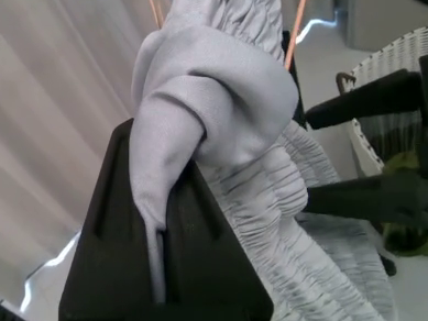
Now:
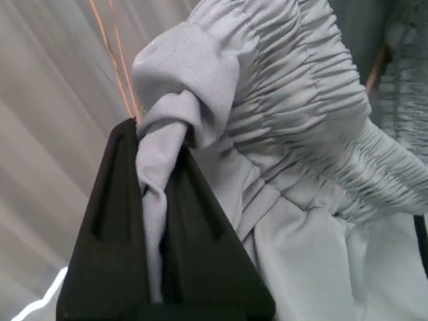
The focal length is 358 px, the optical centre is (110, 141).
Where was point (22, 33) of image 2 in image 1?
[51, 0]
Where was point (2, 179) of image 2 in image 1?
[24, 144]
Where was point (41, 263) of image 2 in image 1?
[56, 224]
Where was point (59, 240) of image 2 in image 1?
[76, 205]
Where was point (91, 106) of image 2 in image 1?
[114, 76]
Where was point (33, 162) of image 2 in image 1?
[55, 129]
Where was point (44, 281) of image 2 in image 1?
[59, 242]
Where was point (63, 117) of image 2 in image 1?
[86, 86]
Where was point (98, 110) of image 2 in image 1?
[121, 81]
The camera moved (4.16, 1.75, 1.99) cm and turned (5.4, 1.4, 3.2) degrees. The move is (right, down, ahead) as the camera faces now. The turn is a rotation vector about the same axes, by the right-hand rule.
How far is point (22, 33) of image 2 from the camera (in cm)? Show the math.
Same point in image 1: (51, 0)
Lens distortion: small
With the camera's turn undone = (51, 0) rotated by (-5.4, -1.4, -3.2) degrees = (37, 41)
Shift in x = 37 − 22 = 15 px
Pixels from centre = 37 − 110 = -73 px
Depth = (focal length × move right − pixels from centre × move ahead) / shift = (358 × 4.16 − (-73) × 1.99) / 15 = (1489.28 − (-145.27)) / 15 = 1634.55 / 15 = 109.0 cm
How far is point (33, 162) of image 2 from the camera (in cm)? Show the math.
Same point in image 1: (55, 129)
Lens distortion: small
With the camera's turn undone = (55, 129) rotated by (-5.4, -1.4, -3.2) degrees = (46, 166)
Shift in x = 46 − 33 = 13 px
Pixels from centre = 46 − 110 = -64 px
Depth = (focal length × move right − pixels from centre × move ahead) / shift = (358 × 4.16 − (-64) × 1.99) / 13 = (1489.28 − (-127.36)) / 13 = 1616.64 / 13 = 124.4 cm
